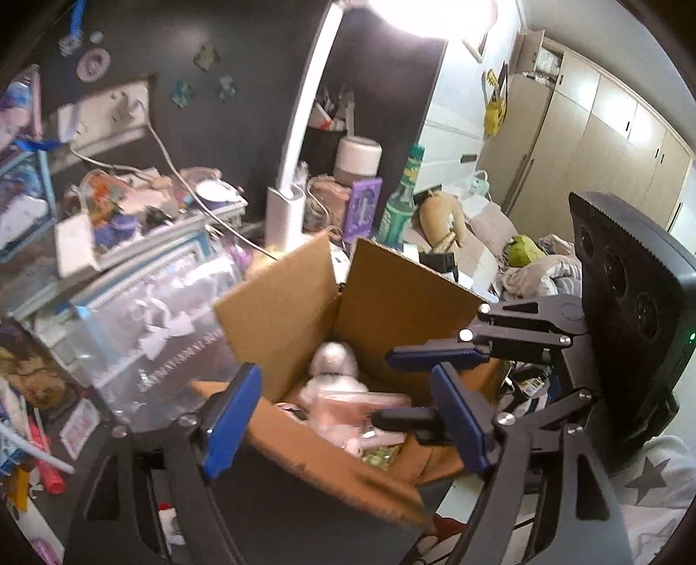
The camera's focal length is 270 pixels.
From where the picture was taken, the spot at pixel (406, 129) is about 46 cm away.
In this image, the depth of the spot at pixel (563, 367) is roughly 11 cm.
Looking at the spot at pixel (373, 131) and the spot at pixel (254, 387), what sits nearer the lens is the spot at pixel (254, 387).
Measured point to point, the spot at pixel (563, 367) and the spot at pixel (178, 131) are 52 cm apart.
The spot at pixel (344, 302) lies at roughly 28 cm from the camera.
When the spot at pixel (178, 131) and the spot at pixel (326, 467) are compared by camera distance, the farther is the spot at pixel (178, 131).
